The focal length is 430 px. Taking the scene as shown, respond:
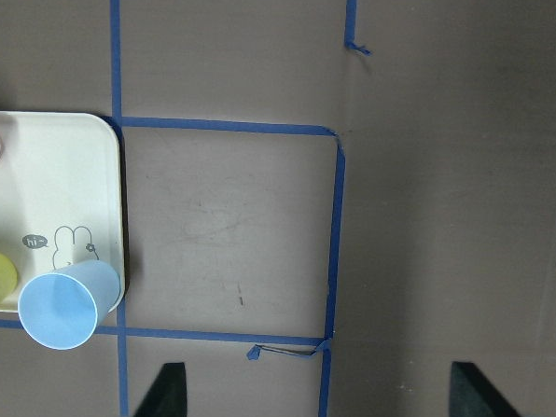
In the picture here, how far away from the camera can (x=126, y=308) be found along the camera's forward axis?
501 mm

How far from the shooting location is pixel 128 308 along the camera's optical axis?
501mm

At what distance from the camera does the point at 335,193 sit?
1.529ft

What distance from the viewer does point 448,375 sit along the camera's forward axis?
0.495 meters

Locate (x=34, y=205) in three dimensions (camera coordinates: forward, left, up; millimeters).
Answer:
(484, 269, 3)

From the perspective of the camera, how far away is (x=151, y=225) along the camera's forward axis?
1.583 ft

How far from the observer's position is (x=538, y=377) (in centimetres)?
49.0

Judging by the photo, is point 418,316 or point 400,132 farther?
point 418,316

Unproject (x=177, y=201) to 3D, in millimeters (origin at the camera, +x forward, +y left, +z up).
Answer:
(476, 110, 8)

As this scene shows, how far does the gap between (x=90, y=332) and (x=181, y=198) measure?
16.1 centimetres

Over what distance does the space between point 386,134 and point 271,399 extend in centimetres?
33.4

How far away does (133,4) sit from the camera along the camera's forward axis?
0.445 m

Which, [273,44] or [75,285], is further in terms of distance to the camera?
[75,285]

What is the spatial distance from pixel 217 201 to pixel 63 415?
0.330 metres

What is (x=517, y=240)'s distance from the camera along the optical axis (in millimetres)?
465

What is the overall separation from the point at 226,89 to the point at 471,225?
0.300 meters

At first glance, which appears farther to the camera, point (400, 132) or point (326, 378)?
point (326, 378)

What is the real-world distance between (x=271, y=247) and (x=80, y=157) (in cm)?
22.7

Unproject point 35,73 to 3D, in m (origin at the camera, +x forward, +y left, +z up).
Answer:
(0.460, 0.253, 0.142)

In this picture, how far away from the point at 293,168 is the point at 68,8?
0.281 metres

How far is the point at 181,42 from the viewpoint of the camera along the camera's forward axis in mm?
448
